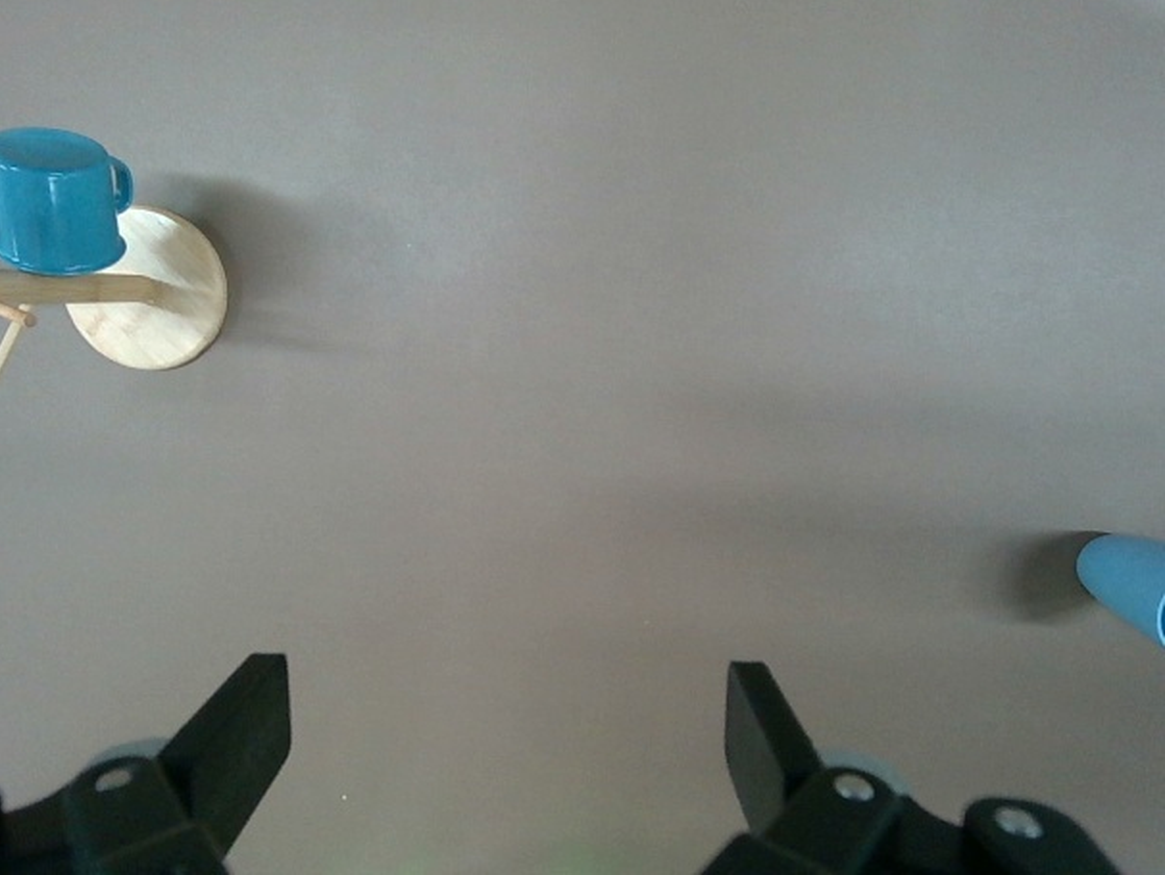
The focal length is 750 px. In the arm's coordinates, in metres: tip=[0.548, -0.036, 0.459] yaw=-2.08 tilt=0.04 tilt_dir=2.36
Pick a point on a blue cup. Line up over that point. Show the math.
Blue cup: pixel (60, 191)
Going straight down, the gripper lands at: (549, 428)
Offset right in the image ≈ -0.288 m
Offset up in the image ≈ 0.170 m
Image right, in the arm's axes = (cos(yaw), sin(yaw)) = (cos(-2.08), sin(-2.08)) = (-0.487, -0.873)
Image up, in the arm's axes = (-sin(yaw), cos(yaw)) = (0.873, -0.487)
Move = offset right · image right + offset up · image up = -0.288 · (-0.487, -0.873) + 0.170 · (0.873, -0.487) = (0.289, 0.169) m
Goal = tip + move = (0.548, -0.036) + (0.289, 0.169) = (0.837, 0.133) m
Distance to move = √(0.289² + 0.169²) = 0.335 m
Lined up before the move (within 0.02 m)? 0.335 ≥ 0.02, so no
